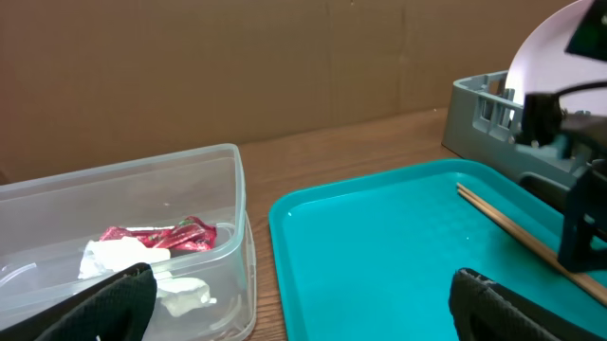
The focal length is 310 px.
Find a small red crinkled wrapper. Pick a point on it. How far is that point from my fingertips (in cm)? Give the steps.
Where the fingertips would meet: pixel (301, 280), depth ≈ 9.5 cm
Small red crinkled wrapper: pixel (191, 236), depth ≈ 32.9 cm
Ahead = object depth − fingertip depth = 32.9 − 9.5 = 23.4 cm
Right of the fingertips ≈ -12.0 cm
Down from the fingertips ≈ 3.6 cm
Distance = √(ahead² + right² + down²) = √(23.4² + (-12.0)² + 3.6²) = 26.5 cm
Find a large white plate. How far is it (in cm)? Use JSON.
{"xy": [546, 70], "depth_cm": 42.9}
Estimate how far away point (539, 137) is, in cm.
24.2
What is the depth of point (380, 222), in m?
0.36
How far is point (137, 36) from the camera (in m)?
0.49
